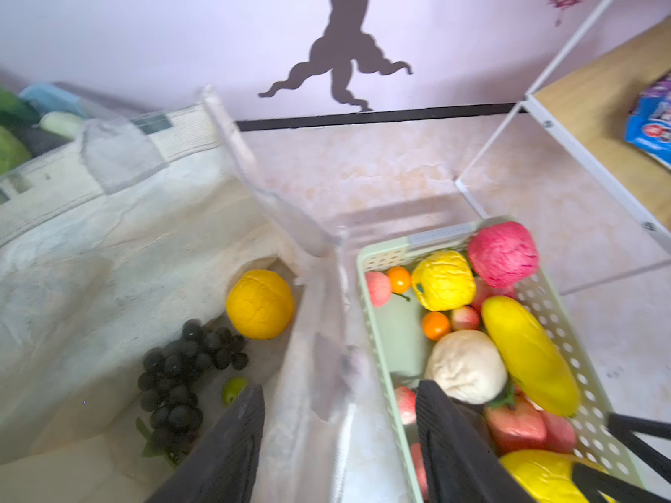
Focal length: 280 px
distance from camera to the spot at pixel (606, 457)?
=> By my estimate, the spot at pixel (606, 457) is 0.287 meters from the camera.
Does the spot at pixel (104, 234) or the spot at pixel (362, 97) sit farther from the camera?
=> Of the pair the spot at pixel (104, 234) and the spot at pixel (362, 97), the one farther out is the spot at pixel (362, 97).
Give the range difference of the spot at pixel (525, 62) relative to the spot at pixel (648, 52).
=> The extra depth of the spot at pixel (525, 62) over the spot at pixel (648, 52) is 0.144 meters.
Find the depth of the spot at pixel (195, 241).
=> In this image, the depth of the spot at pixel (195, 241) is roughly 0.276 meters.
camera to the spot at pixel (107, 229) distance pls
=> The spot at pixel (107, 229) lies at roughly 0.195 meters from the camera.
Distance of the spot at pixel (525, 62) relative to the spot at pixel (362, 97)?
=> The actual distance between the spot at pixel (362, 97) and the spot at pixel (525, 62) is close to 0.290 meters.
